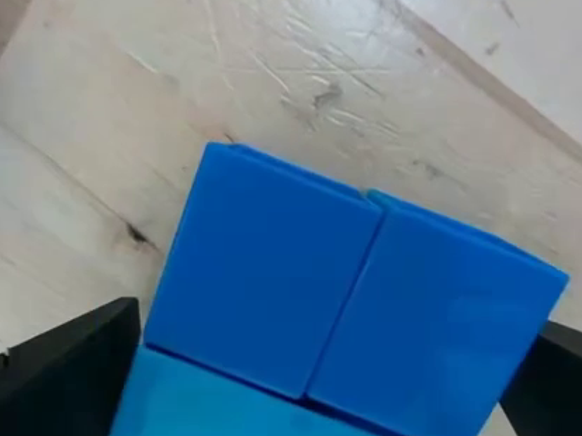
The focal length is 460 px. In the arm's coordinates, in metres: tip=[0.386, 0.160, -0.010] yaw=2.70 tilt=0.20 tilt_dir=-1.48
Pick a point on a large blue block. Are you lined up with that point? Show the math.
Large blue block: pixel (277, 225)
Spot straight below the gripper: (311, 318)
Error right in the picture ≈ -0.006 m
Error up in the picture ≈ 0.027 m
Picture right, in the arm's axes = (cos(yaw), sin(yaw)) = (cos(2.70), sin(2.70)) = (-0.904, 0.427)
Picture up, in the arm's axes = (-sin(yaw), cos(yaw)) = (-0.427, -0.904)
Move = error right × picture right + error up × picture up = -0.006 × (-0.904, 0.427) + 0.027 × (-0.427, -0.904) = (-0.006, -0.027) m
Goal = tip + move = (0.386, 0.160) + (-0.006, -0.027) = (0.380, 0.133) m
Distance to move = √((-0.006)² + (-0.027)²) = 0.028 m
Lined up (within 0.02 m)? 0.028 ≥ 0.02, so no
